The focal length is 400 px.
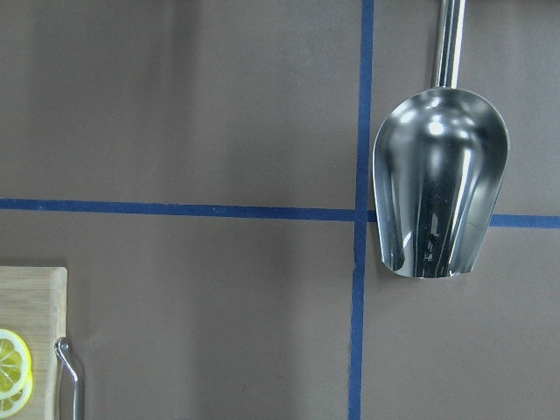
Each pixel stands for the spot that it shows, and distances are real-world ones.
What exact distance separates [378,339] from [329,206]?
0.386ft

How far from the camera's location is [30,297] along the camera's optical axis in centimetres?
35.1

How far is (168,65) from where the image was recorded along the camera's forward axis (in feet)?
1.198

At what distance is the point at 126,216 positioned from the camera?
0.363 meters

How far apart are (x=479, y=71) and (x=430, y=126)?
0.082m

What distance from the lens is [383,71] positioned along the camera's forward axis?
0.346 m

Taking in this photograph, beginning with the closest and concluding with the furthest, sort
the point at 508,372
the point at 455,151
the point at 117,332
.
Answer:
the point at 455,151 → the point at 508,372 → the point at 117,332

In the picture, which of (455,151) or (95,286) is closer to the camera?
(455,151)

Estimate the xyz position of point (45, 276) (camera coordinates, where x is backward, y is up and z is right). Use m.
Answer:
(-0.352, -0.060, -0.206)

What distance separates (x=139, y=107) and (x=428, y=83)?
25.4 centimetres

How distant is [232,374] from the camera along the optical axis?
1.141 feet

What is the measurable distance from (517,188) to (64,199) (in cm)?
39.4

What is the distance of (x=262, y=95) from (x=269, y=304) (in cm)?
18.2

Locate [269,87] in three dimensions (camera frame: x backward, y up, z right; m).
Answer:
(-0.355, 0.106, -0.011)

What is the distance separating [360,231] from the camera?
0.343 metres

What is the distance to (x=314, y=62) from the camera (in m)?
0.353

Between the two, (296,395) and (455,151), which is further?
(296,395)

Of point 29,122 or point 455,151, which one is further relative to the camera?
point 29,122

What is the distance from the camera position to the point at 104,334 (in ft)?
1.179

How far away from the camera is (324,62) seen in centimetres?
35.2

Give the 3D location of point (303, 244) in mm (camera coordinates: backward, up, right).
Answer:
(-347, -31, 19)

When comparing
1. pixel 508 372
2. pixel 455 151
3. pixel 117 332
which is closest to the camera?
pixel 455 151
